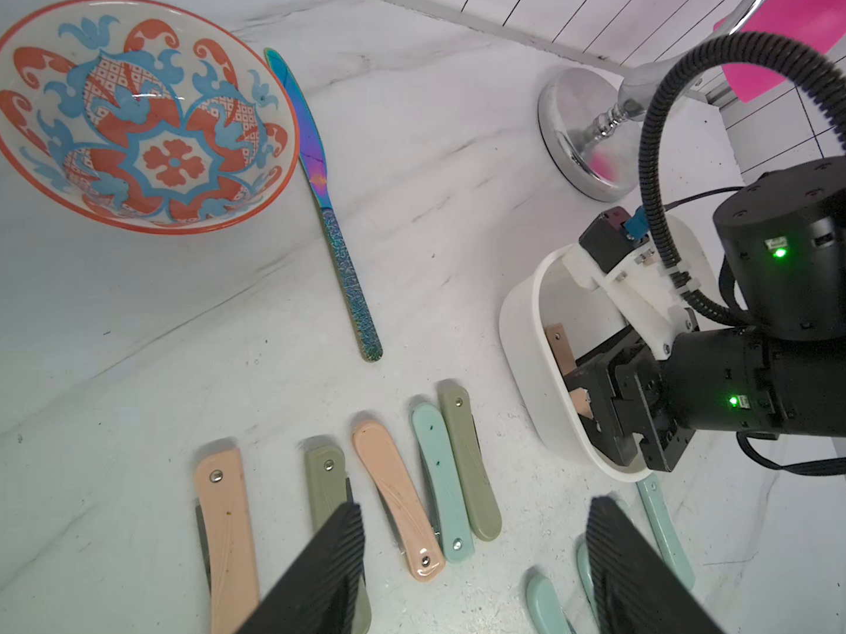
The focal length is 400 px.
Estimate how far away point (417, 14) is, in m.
0.38
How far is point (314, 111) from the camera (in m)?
0.30
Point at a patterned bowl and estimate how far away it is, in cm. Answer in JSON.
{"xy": [141, 117], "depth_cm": 22.8}
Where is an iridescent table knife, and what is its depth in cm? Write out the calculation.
Position in the image: (313, 161)
Edges: (278, 53), (378, 359)
Apparent size = √((378 − 278)² + (359 − 53)²) = 322 px
Actual size ≈ 22.3 cm
Depth = focal length × actual size / apparent size = 400 × 22.3 / 322 = 27.7 cm
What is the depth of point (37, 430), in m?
0.18
